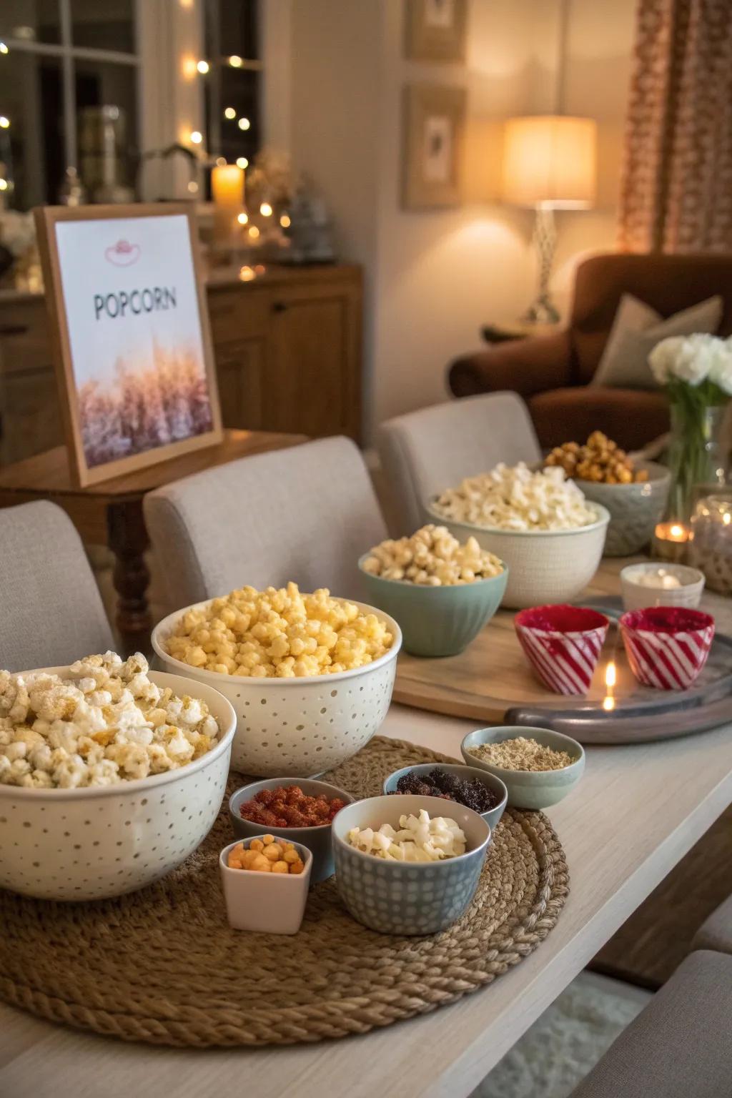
Question: Teleop here, how wide is the white polka dot bowl seen at (297,707) so I can set the jaws?
Answer: 0.21 meters

Question: What's the range from the camera to the large white bowl of popcorn seen at (289,673)?
Answer: 1.76 meters

Question: Does the light blue polka dot bowl seen at (407,880) measure wider than 0.05 meters across? Yes or no?
Answer: yes

